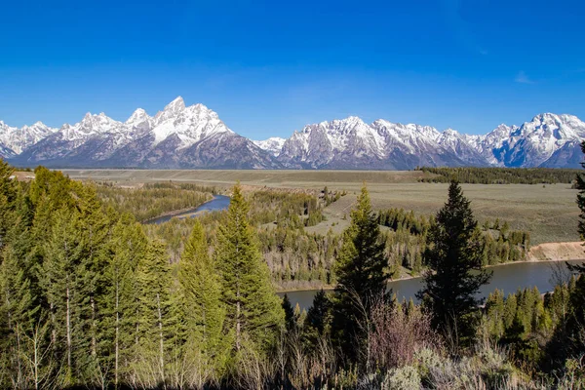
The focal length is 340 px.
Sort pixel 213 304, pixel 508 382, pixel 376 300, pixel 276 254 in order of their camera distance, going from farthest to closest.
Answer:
pixel 276 254, pixel 213 304, pixel 376 300, pixel 508 382

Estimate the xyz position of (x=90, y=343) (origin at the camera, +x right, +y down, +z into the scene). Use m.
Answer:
(-10.63, 7.81, 17.70)

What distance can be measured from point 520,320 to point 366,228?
24.3 meters

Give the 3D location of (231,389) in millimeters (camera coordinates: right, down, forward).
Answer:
(-2067, 6598, 11430)

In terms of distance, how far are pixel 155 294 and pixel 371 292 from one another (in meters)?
10.8

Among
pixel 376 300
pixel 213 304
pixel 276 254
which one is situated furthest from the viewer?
pixel 276 254

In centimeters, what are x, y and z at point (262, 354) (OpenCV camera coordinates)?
(-149, 801, 1692)

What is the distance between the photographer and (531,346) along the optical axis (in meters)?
20.7

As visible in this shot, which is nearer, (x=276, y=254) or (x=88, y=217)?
(x=88, y=217)

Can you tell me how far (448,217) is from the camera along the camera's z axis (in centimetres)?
1853

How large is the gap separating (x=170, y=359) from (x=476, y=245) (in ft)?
56.8

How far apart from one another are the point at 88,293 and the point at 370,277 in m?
15.4

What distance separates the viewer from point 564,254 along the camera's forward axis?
3002 inches

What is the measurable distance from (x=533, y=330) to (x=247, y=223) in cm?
3326

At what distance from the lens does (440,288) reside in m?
17.7

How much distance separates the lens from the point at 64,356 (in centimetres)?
1605

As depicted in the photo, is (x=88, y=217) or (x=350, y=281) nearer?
(x=350, y=281)

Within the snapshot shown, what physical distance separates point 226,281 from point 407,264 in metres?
58.8

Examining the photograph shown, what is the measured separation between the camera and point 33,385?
12.9 m

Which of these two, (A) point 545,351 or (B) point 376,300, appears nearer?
(B) point 376,300

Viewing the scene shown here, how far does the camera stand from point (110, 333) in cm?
1812

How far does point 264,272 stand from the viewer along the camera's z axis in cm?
2222

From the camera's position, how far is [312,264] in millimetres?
67750
